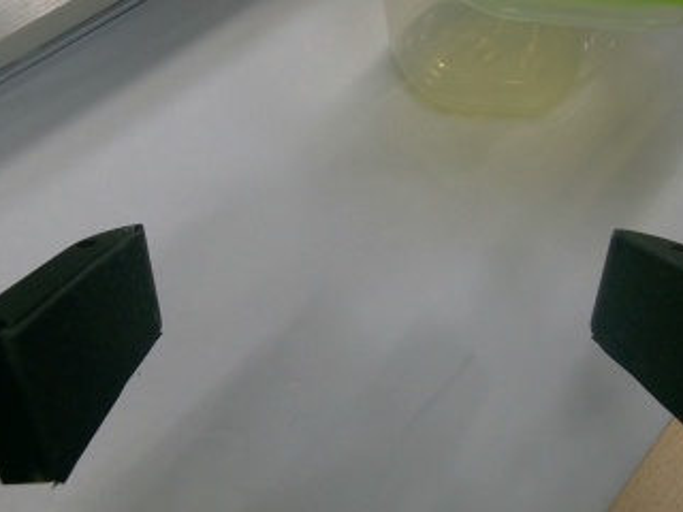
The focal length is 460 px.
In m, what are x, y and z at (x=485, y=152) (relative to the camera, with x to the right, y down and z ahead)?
(0.049, -0.035, 0.158)

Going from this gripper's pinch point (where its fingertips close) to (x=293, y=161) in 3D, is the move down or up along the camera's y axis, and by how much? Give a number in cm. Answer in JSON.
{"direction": "up", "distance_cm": 3.5}

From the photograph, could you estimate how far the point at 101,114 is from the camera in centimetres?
17.8

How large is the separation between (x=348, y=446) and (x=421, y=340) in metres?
0.034

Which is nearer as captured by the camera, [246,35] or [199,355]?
[199,355]

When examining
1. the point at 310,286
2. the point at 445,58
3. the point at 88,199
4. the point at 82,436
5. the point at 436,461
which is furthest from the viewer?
the point at 445,58

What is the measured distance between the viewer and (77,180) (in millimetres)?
163

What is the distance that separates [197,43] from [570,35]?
151 mm

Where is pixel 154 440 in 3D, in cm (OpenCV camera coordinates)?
(-4.9, 4.8, 12.0)

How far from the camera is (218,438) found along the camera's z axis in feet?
0.393

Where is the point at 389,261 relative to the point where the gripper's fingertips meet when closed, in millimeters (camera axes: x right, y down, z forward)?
(4, 0, 29)

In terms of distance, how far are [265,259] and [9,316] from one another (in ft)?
0.287

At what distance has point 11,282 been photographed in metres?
0.146

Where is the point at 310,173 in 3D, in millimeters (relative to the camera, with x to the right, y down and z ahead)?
(-11, -28, 158)

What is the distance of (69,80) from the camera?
0.188 metres

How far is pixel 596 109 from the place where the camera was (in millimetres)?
163

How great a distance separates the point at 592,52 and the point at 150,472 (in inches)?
8.08

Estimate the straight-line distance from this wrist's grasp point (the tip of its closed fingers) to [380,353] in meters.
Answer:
0.030

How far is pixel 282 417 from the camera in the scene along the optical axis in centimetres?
12.1

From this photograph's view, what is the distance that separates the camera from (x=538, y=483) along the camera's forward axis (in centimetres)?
11.0

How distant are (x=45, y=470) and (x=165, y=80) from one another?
0.161 m

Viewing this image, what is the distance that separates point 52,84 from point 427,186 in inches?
6.19

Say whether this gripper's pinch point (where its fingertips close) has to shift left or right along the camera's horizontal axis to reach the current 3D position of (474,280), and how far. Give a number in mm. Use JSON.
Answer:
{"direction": "right", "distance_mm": 29}

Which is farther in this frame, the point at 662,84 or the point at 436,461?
the point at 662,84

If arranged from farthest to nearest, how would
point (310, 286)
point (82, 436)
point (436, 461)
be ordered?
1. point (310, 286)
2. point (436, 461)
3. point (82, 436)

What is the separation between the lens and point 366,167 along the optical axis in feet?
0.518

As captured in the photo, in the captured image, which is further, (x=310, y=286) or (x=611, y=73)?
(x=611, y=73)
